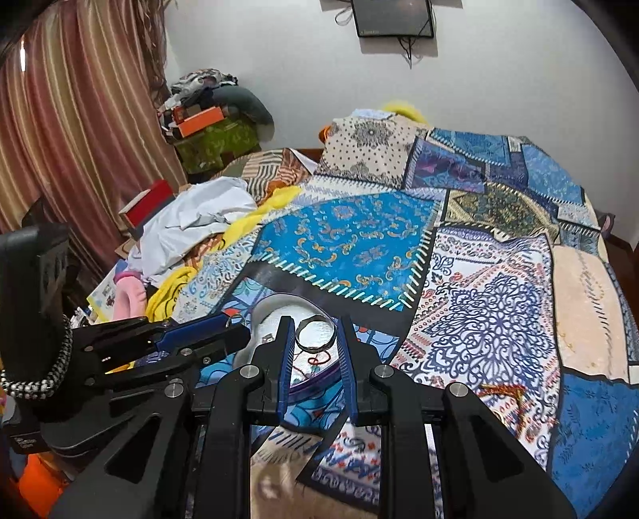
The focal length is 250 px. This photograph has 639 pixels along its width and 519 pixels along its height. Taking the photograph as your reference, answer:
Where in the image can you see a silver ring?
(315,334)

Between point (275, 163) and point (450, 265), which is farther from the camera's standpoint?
point (275, 163)

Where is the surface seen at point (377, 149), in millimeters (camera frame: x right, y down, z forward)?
(156, -269, 522)

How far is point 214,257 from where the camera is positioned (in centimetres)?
35.1

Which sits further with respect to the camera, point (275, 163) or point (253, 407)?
point (275, 163)

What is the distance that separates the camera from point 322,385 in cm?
18.7

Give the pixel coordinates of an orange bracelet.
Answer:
(503, 393)

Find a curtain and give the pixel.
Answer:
(72,119)

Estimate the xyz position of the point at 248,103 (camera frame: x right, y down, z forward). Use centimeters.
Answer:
(-39.9, -102.1, 128.8)

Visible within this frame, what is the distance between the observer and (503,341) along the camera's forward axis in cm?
14.3

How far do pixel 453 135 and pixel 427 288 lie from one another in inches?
23.86

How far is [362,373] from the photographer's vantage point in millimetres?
78

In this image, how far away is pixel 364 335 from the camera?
224 mm

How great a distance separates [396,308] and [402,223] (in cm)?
13.7

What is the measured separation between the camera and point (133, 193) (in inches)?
52.83

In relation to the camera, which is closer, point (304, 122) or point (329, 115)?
point (329, 115)

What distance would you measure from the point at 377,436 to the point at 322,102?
1606 mm

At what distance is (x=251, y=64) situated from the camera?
1221 mm

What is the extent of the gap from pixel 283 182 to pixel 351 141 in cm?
42.8

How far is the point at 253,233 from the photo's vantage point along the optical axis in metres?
0.348
